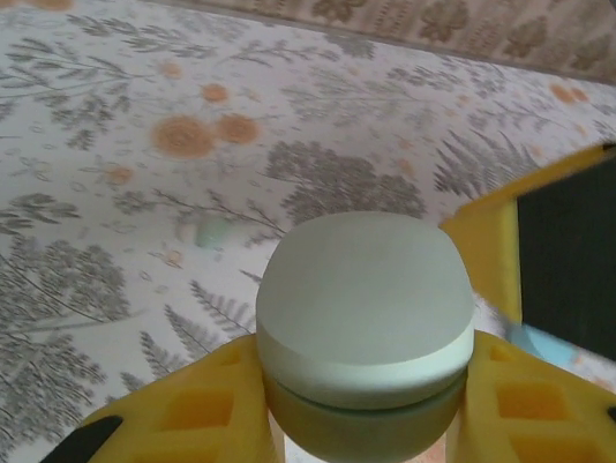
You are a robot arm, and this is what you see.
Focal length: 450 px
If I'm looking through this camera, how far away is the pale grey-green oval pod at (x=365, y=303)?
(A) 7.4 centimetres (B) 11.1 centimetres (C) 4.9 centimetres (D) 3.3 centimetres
A
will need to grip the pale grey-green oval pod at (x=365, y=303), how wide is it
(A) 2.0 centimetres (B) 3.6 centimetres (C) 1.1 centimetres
B
